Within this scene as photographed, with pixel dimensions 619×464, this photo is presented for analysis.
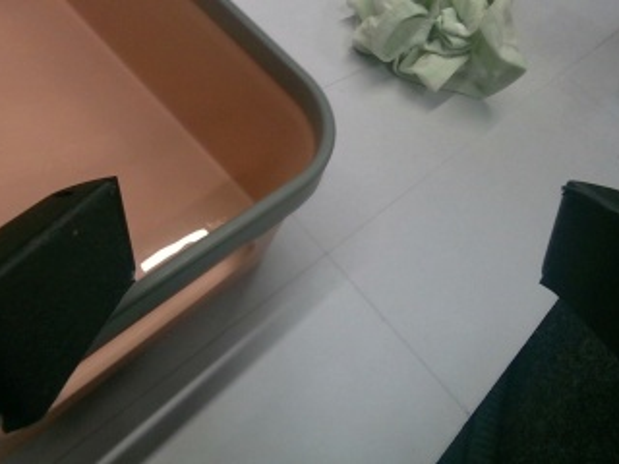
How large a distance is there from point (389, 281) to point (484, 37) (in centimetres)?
18.1

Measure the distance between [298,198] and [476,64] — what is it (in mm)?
230

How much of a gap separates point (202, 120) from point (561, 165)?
262mm

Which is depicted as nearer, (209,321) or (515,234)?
(209,321)

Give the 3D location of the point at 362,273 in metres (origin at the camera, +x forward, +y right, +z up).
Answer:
(0.226, 0.028, -0.022)

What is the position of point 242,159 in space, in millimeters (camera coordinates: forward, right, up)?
(212, -34, 37)

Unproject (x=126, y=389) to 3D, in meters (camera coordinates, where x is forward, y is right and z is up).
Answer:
(0.172, -0.075, -0.065)

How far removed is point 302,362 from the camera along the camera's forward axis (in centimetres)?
19.6

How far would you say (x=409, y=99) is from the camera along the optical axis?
300 mm

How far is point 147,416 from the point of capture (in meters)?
0.17

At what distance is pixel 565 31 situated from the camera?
1.333ft

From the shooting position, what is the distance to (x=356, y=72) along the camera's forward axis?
11.79 inches

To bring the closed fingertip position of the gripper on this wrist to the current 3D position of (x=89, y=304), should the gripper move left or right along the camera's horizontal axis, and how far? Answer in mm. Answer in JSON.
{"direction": "left", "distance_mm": 44}

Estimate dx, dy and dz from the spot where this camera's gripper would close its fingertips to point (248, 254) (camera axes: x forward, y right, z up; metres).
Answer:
(0.046, -0.027, -0.013)

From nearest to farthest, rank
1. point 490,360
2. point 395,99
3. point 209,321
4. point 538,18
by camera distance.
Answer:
point 209,321, point 490,360, point 395,99, point 538,18

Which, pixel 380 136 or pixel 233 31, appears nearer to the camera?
pixel 233 31

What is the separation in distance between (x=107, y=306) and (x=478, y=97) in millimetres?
316

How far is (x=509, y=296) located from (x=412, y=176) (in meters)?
0.09

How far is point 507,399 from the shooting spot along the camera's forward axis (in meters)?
0.22

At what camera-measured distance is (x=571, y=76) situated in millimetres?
373

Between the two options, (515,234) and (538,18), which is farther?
(538,18)

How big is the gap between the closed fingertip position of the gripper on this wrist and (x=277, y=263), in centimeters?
11.1

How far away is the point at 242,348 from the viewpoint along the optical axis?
19.1 centimetres

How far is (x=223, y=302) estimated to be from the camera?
0.652 ft

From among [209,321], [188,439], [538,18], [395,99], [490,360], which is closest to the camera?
[188,439]

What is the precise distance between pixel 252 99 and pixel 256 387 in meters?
0.13

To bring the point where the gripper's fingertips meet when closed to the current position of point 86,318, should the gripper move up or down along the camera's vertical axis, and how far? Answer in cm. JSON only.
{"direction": "down", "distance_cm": 2.0}
